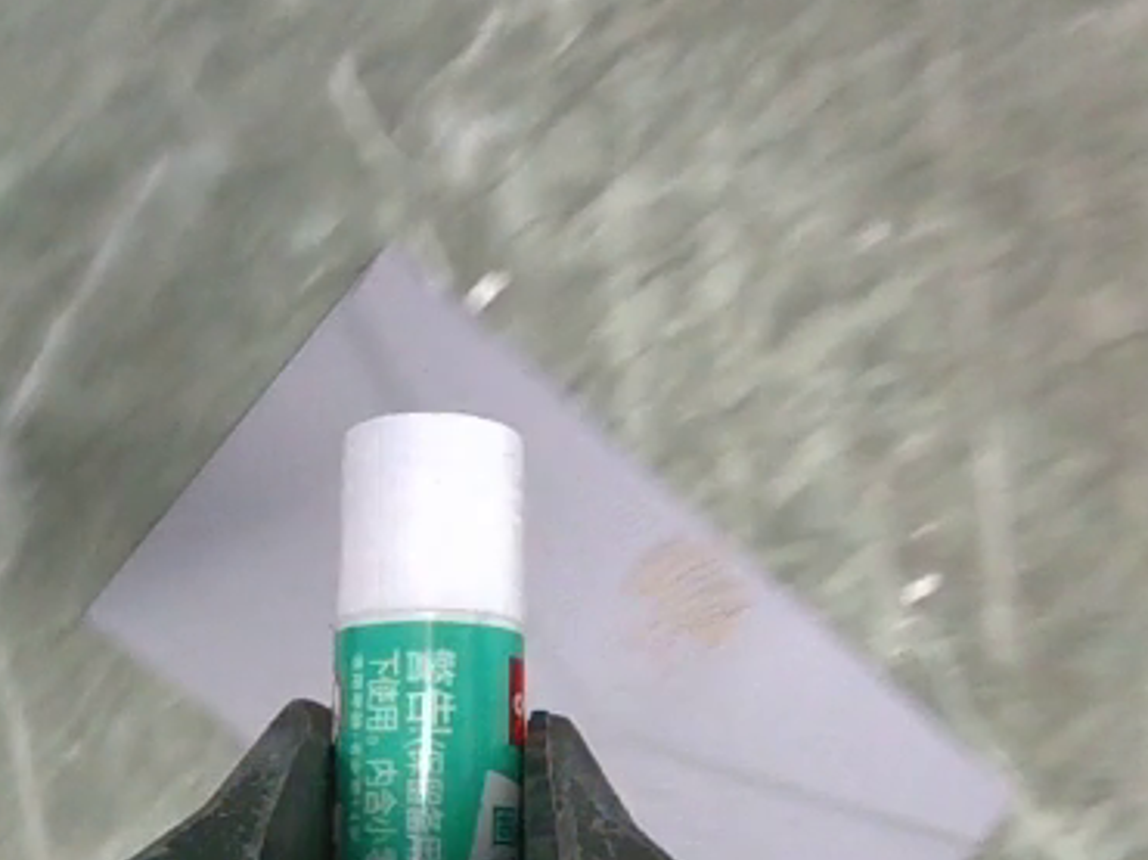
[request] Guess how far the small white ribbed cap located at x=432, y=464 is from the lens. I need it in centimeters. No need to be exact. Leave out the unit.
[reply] 13
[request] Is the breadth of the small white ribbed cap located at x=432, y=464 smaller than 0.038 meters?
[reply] yes
